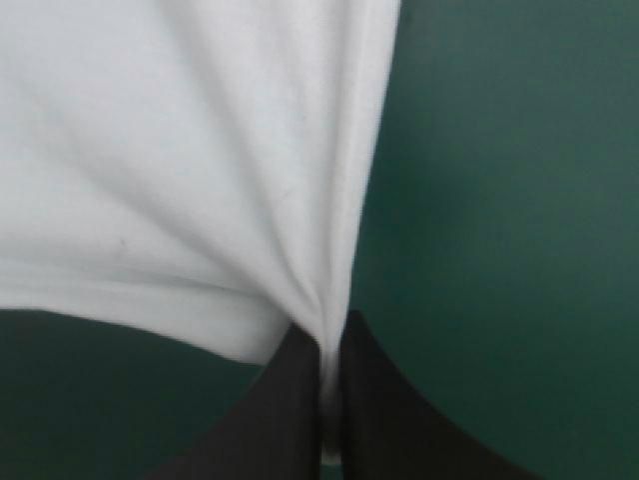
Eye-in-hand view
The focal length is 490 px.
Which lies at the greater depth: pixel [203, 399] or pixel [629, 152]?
Pixel [203, 399].

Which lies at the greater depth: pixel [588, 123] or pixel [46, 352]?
Pixel [46, 352].

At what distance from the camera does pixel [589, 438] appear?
23.1cm.

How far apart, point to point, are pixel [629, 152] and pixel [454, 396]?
13.1cm.

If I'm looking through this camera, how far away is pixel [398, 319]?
23.0cm.

